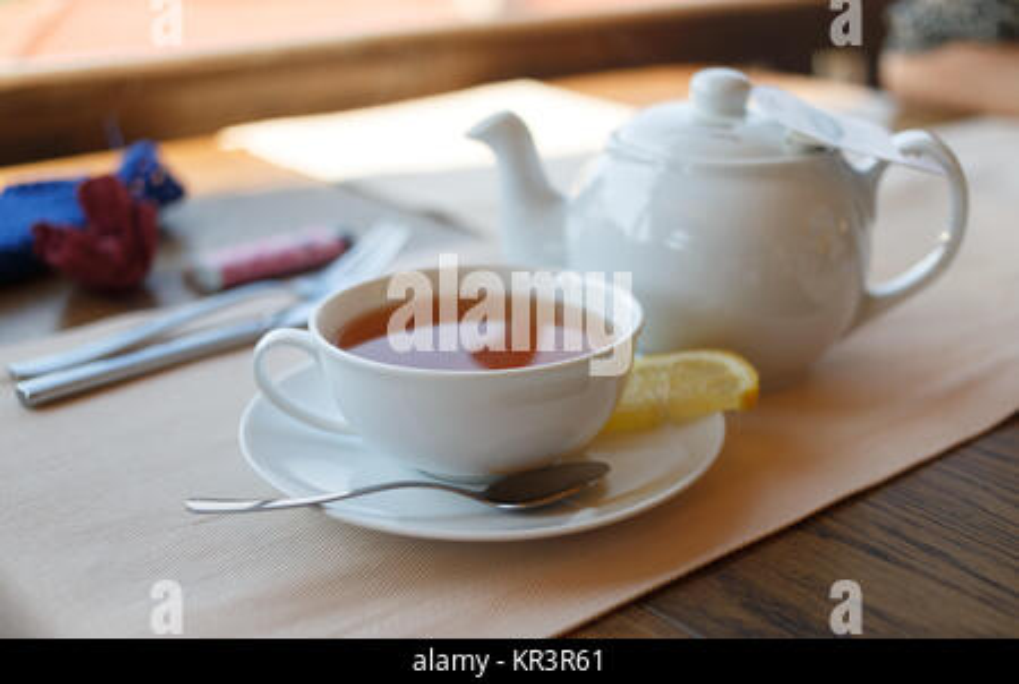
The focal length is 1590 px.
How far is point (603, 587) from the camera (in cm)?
48.2
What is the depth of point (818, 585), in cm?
48.3
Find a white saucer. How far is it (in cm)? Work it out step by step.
Pixel: (458, 515)
Edge pixels: (245, 456), (689, 483)
Size in pixels = sqrt((689 - 245)^2 + (483 - 456)^2) = 445 px
True size ≈ 14.7 cm
Depth = focal length * true size / size in pixels = 1590 * 14.7 / 445 = 52.5 cm
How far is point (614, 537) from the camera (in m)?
0.51
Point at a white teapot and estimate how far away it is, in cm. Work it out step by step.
Pixel: (728, 218)
Edge pixels: (501, 191), (958, 245)
Size in pixels = sqrt((958 - 501)^2 + (245 - 191)^2) = 460 px
True size ≈ 17.0 cm
Depth = focal length * true size / size in pixels = 1590 * 17.0 / 460 = 58.8 cm
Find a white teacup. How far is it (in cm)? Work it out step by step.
Pixel: (458, 399)
Edge pixels: (259, 386), (617, 395)
Size in pixels = sqrt((617 - 259)^2 + (395 - 386)^2) = 358 px
True size ≈ 11.3 cm
Depth = focal length * true size / size in pixels = 1590 * 11.3 / 358 = 50.2 cm
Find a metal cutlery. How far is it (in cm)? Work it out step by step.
Pixel: (497, 492)
Edge pixels: (184, 506), (605, 469)
Size in pixels = sqrt((605 - 184)^2 + (506 - 469)^2) = 423 px
True size ≈ 13.6 cm
Depth = focal length * true size / size in pixels = 1590 * 13.6 / 423 = 51.1 cm
